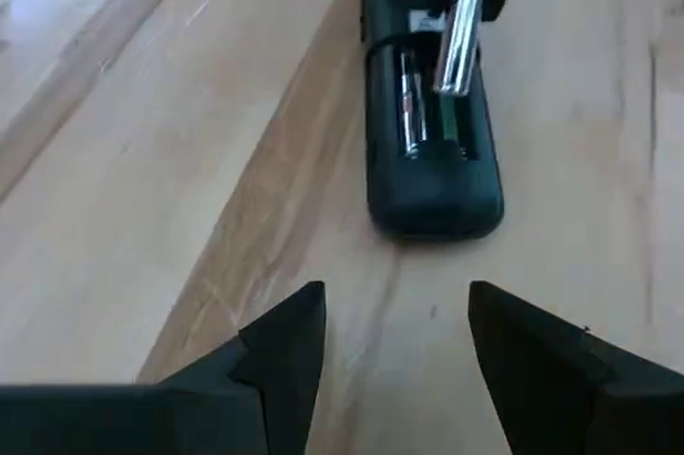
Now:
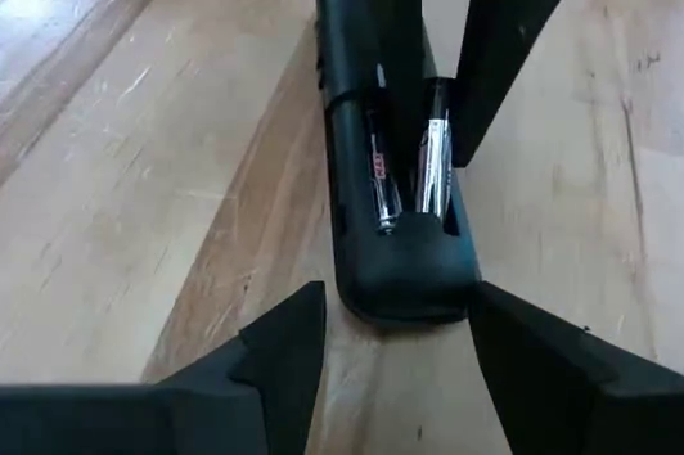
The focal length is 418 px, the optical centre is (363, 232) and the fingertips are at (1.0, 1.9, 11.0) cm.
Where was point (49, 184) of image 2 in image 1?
[115, 104]
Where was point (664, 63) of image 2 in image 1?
out of view
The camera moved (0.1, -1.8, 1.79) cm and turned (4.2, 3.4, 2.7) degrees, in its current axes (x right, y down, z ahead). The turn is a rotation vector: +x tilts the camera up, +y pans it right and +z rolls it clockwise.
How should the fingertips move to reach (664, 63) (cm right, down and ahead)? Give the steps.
Match in image 1: out of view, so can't triangulate
Depth by eye: about 18.4 cm
Right of the camera: about 13.5 cm
Down from the camera: about -7.5 cm
From the fingertips = (right, down, depth) - fingertips = (13.5, -7.5, 18.4) - (1.0, 1.9, 11.0) = (12.5, -9.4, 7.4) cm
If I closed now, would that point be between the fingertips? no
